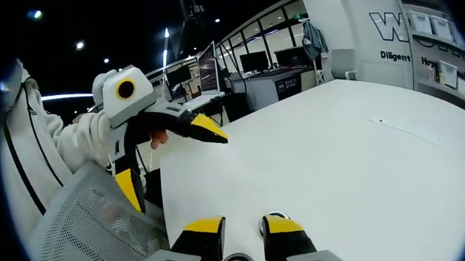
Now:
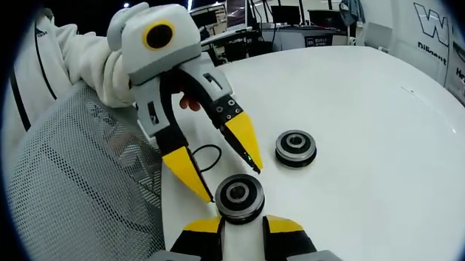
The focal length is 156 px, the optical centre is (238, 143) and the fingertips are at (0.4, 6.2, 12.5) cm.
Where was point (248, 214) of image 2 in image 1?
out of view
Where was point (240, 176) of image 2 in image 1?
[236, 255]
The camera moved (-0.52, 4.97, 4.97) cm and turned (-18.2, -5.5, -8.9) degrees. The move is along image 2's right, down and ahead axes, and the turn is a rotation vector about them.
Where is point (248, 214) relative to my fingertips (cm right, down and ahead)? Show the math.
Same point in image 1: out of view, so can't triangulate
Depth by eye ~ 11.2 cm
Right of the camera ~ 0.7 cm
Down from the camera ~ 5.5 cm
From the fingertips = (right, down, depth) - fingertips = (0.7, 5.5, 11.2) - (0.4, 6.2, 12.5) = (0.3, -0.7, -1.3) cm
If I closed now, would that point be between the fingertips? yes
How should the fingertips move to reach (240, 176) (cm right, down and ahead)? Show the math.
Same point in image 1: (236, 255)
Lens distortion: too large to triangulate
Depth by eye ~ 13.9 cm
Right of the camera = (x - centre x) * depth / focal length = (240 - 238) * 13.9 / 156 = 0.2 cm
Down from the camera = (y - centre y) * depth / focal length = (176 - 143) * 13.9 / 156 = 2.9 cm
From the fingertips = (right, down, depth) - fingertips = (0.2, 2.9, 13.9) - (0.4, 6.2, 12.5) = (-0.2, -3.3, 1.4) cm
If I closed now, would that point be between the fingertips? no
